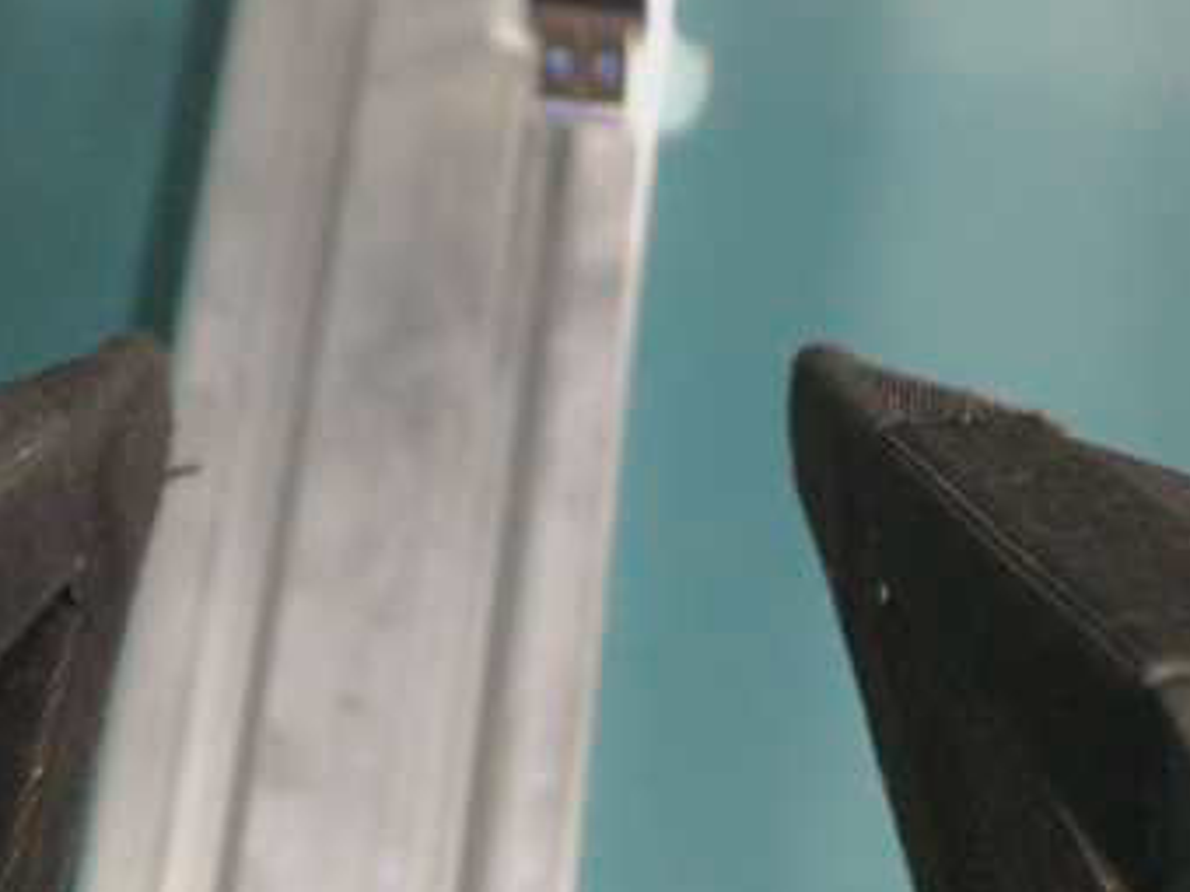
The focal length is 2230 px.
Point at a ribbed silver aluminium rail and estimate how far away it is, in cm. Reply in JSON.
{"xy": [334, 841], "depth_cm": 27.7}
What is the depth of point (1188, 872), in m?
0.082
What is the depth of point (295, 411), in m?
0.293
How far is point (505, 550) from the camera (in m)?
0.291
